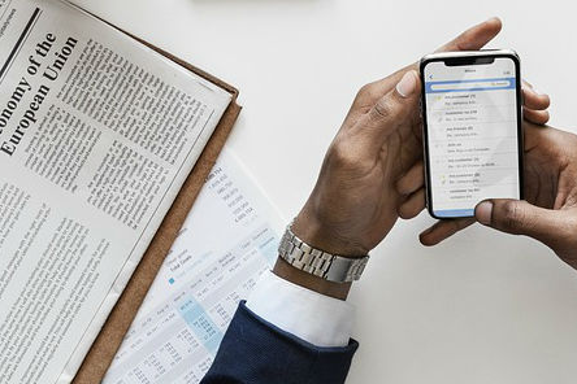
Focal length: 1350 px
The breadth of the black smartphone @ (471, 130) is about 7.1 centimetres.
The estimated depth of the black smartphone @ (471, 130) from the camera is 97.6 centimetres.
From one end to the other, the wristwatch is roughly 6.5 centimetres.
